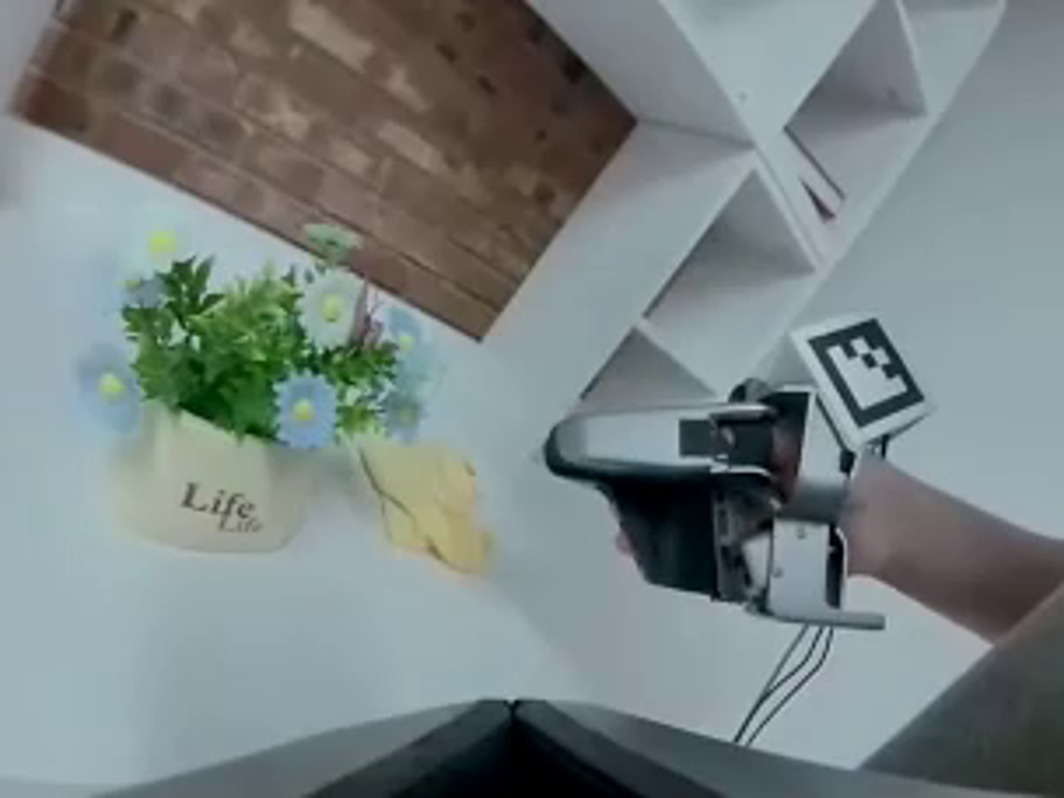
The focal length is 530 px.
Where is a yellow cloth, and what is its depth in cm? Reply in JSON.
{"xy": [421, 481], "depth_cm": 42.6}
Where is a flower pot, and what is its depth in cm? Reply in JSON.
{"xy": [204, 488], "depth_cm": 25.2}
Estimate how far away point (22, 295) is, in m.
0.33
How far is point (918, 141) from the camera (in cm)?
66.6
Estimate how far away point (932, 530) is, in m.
0.23
